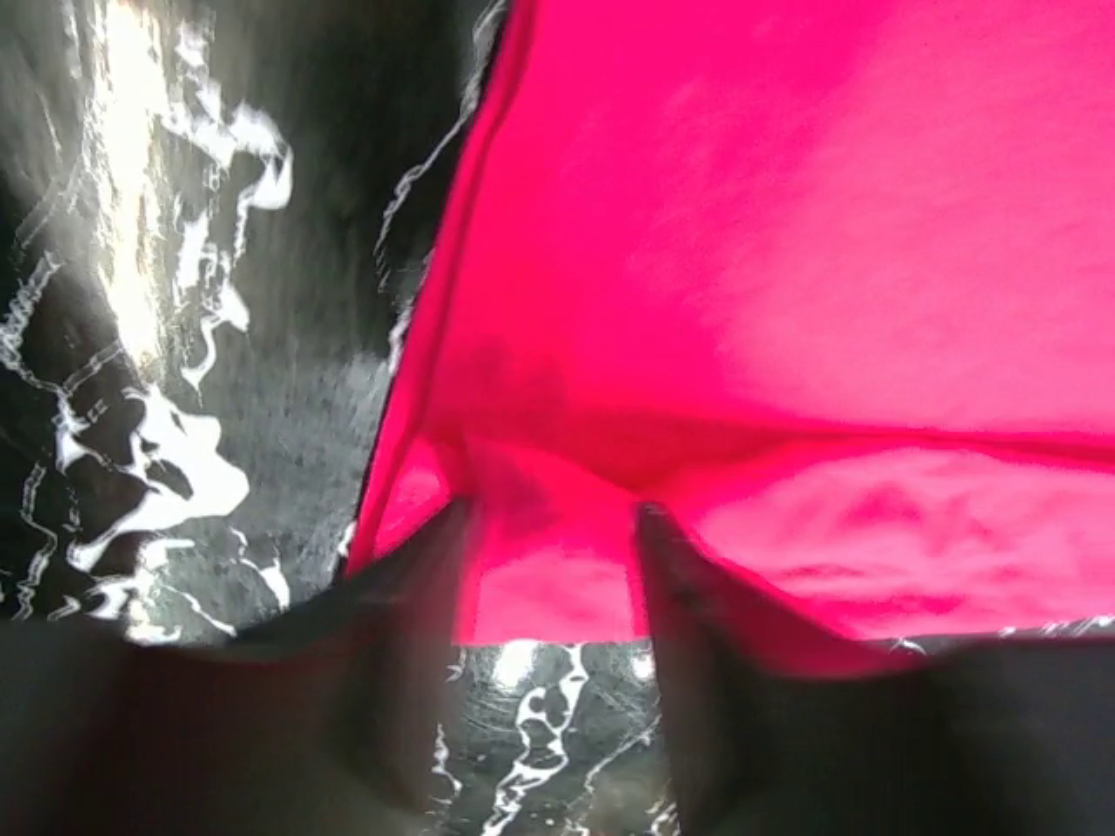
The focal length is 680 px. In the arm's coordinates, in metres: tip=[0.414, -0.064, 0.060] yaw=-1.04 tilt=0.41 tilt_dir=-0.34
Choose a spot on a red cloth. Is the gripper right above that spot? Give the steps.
Red cloth: at (772, 279)
Where the gripper would land: (505, 416)
Error right in the image ≈ 0.072 m
Error up in the image ≈ 0.031 m
Image right, in the arm's axes = (cos(yaw), sin(yaw)) = (cos(-1.04), sin(-1.04)) = (0.506, -0.862)
Image up, in the arm's axes = (-sin(yaw), cos(yaw)) = (0.862, 0.506)
Move = error right × image right + error up × image up = 0.072 × (0.506, -0.862) + 0.031 × (0.862, 0.506) = (0.063, -0.046) m
Target = tip + move = (0.414, -0.064) + (0.063, -0.046) = (0.477, -0.110) m
Distance to move = √(0.063² + (-0.046)²) = 0.078 m
Lined up (within 0.02 m)? 0.078 ≥ 0.02, so no
